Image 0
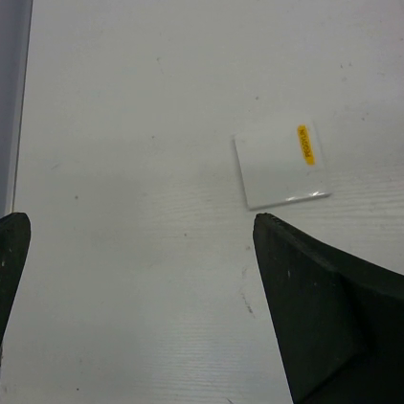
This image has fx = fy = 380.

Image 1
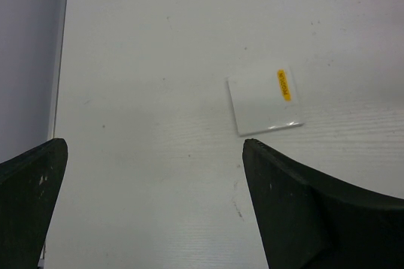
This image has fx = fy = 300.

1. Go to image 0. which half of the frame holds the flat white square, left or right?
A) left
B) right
B
